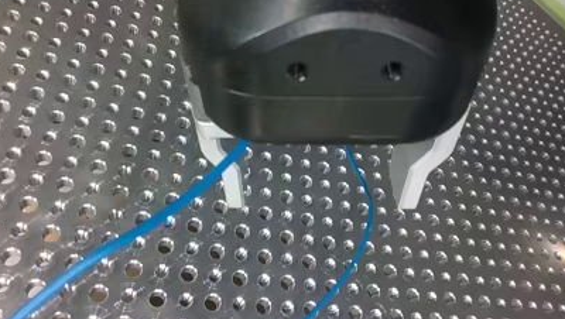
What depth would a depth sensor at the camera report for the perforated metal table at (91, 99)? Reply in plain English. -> About 10.5 in.
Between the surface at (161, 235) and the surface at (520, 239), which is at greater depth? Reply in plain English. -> It would be the surface at (520, 239).
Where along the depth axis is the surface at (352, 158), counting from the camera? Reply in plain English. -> Approximately 12.3 in.
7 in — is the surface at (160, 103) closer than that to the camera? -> no
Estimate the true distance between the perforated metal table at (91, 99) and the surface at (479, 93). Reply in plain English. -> Roughly 13.4 in in a straight line.
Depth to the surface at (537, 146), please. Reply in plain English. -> Around 15.7 in.
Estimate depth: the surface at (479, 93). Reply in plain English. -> Its depth is about 16.2 in.
